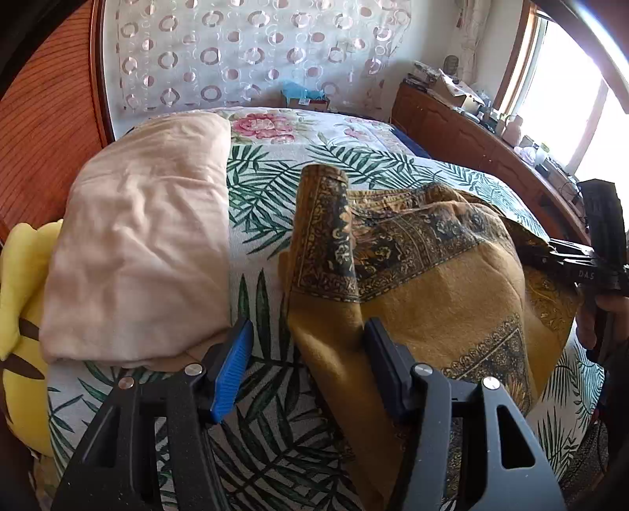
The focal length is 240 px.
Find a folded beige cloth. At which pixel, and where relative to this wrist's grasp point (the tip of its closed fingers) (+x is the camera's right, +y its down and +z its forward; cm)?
[142, 244], offset (-9.2, -4.6, -1.7)

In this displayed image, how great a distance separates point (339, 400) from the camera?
0.091 meters

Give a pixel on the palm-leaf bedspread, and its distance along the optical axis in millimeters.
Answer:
(260, 204), 186 millimeters

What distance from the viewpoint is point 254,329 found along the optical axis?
12.5 cm

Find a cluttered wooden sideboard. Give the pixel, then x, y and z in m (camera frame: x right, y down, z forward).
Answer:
(472, 134), at (1.052, -0.832, 1.122)

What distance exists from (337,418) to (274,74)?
1964mm

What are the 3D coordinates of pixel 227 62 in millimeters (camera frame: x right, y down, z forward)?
(-563, -1421, 1201)

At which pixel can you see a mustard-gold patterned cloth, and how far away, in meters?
[433,283], 0.132 meters

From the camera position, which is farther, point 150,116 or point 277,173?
point 150,116

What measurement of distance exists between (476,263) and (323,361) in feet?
0.407

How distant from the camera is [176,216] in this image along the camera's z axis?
5.26 inches

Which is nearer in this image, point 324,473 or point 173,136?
point 324,473

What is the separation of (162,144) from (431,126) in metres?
1.889

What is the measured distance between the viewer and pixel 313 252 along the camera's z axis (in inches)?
4.38

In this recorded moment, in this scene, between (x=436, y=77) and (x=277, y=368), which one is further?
(x=436, y=77)

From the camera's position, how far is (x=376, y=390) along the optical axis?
0.296 feet

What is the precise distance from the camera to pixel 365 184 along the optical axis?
0.230 meters

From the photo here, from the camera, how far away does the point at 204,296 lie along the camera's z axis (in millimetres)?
115

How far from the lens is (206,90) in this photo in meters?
1.327

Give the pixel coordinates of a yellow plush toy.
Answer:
[20, 315]

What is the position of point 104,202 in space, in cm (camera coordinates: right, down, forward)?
(-14.2, -4.4, 12.2)

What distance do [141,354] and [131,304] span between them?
2.5 cm
